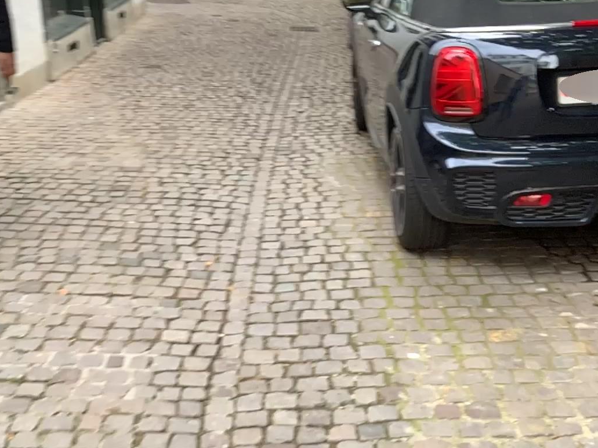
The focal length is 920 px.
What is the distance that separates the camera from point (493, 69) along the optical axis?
3.56 m

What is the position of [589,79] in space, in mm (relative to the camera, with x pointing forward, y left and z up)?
(3546, -1117, 559)

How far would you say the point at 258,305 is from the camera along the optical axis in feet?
11.5

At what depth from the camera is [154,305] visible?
3.51 m

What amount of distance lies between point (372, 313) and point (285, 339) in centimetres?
36

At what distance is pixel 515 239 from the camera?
154 inches

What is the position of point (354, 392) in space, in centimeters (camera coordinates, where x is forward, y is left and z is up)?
(288, -17, -51)

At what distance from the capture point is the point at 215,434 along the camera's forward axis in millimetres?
2688

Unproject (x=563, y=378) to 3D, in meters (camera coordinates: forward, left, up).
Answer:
(2.90, -0.81, -0.48)

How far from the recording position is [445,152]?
3.62 m

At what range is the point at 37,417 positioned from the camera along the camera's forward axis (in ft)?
9.08

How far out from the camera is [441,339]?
3.17m

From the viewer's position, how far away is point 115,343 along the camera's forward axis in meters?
3.21
